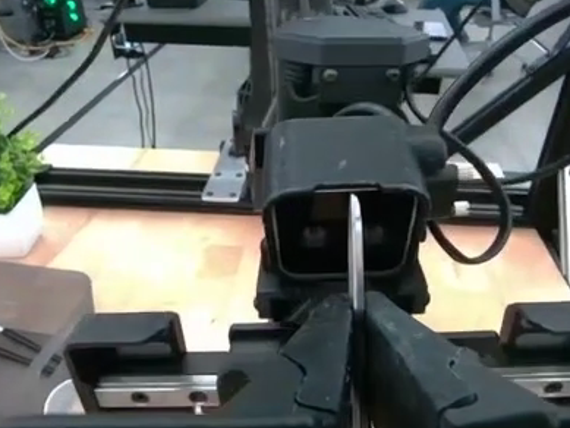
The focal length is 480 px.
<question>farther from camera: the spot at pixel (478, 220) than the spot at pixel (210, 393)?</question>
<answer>yes</answer>
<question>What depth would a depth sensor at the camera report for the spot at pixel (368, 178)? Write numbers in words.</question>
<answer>fourteen centimetres</answer>
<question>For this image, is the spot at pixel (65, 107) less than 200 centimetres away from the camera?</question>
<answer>no</answer>
